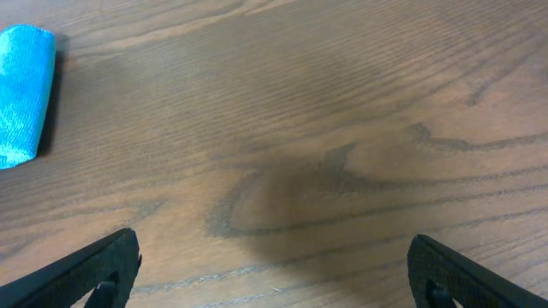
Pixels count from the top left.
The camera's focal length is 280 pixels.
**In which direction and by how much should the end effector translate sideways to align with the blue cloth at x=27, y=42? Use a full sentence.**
Taken left-right from the claw, the blue cloth at x=27, y=42 is located 0.250 m left.

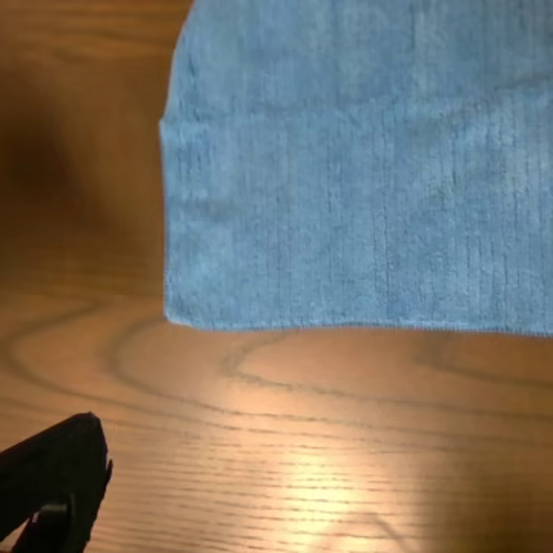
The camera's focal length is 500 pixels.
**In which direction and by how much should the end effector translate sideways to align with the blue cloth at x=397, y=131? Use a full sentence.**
Taken left-right from the claw, the blue cloth at x=397, y=131 is located 0.033 m right.

